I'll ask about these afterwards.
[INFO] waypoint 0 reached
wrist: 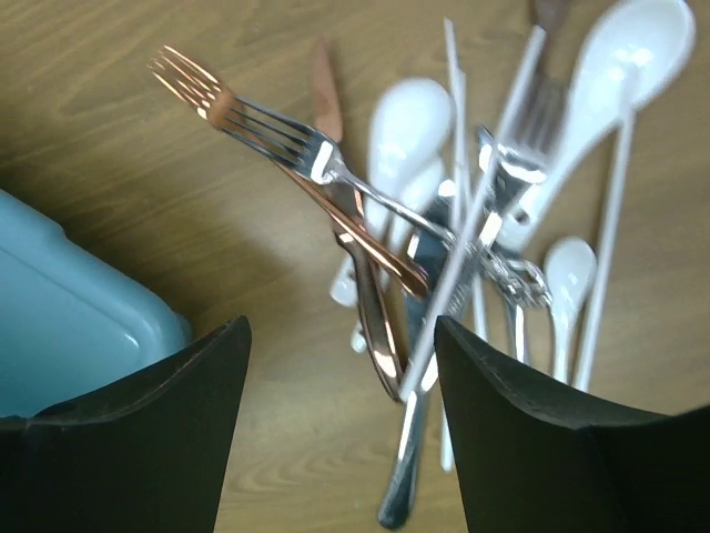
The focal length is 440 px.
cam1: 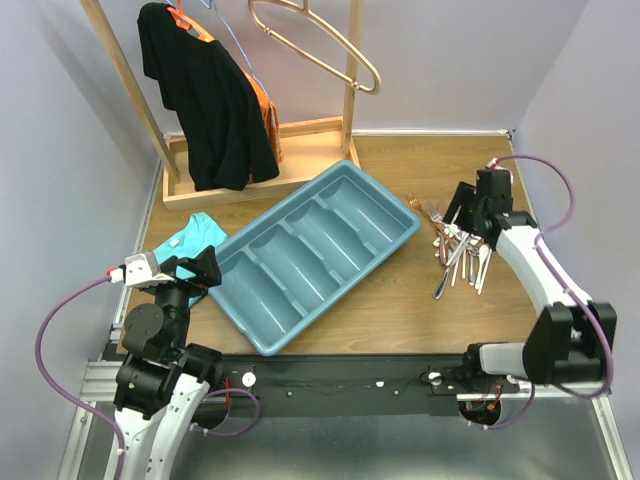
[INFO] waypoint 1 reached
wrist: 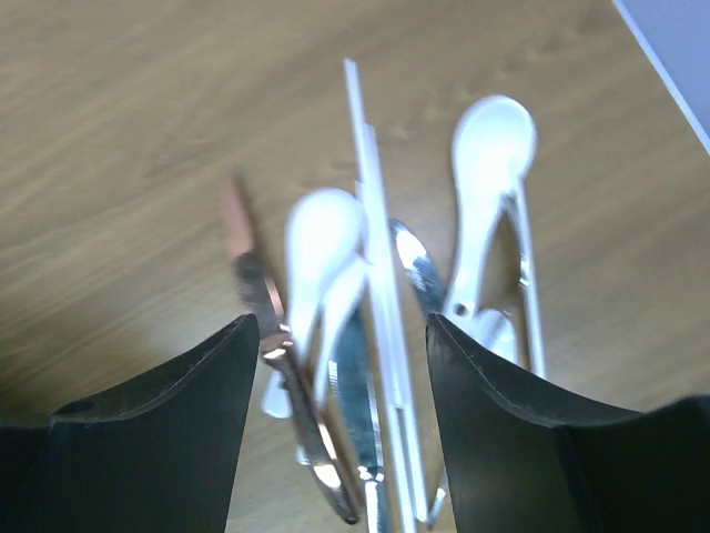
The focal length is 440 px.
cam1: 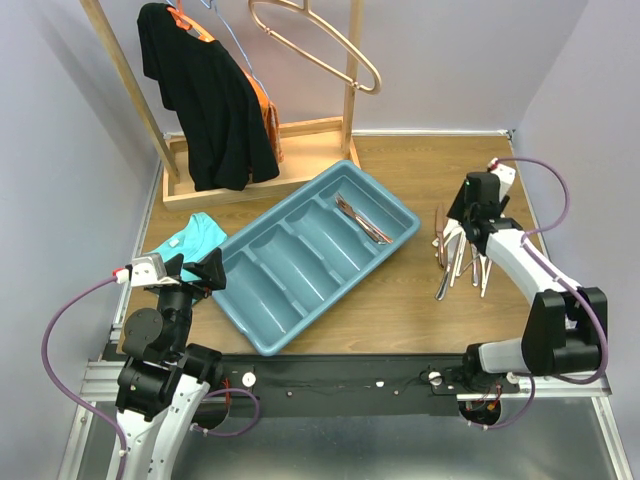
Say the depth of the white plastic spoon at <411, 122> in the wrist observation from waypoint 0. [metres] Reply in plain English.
0.234 m or so.
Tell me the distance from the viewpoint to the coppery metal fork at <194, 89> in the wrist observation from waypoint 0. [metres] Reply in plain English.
Roughly 0.272 m from the viewpoint.
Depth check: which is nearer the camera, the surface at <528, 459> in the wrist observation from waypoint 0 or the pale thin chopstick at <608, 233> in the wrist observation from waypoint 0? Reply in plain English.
The surface at <528, 459> in the wrist observation from waypoint 0, it seems.
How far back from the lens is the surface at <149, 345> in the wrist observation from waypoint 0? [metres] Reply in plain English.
Its depth is about 0.196 m.
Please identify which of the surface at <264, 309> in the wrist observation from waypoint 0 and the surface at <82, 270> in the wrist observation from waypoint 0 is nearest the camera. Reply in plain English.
The surface at <82, 270> in the wrist observation from waypoint 0 is closer to the camera.
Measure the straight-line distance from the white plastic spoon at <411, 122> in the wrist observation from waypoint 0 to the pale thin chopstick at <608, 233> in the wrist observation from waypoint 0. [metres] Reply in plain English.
approx 0.125 m
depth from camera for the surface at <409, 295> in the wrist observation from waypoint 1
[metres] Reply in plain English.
Looks like 0.259 m.
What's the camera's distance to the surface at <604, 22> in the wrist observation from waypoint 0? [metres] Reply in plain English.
Roughly 0.213 m.
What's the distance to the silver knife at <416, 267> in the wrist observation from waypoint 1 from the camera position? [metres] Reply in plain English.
Roughly 0.260 m from the viewpoint.
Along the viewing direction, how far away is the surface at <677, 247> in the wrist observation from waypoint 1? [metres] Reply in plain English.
Around 0.254 m.
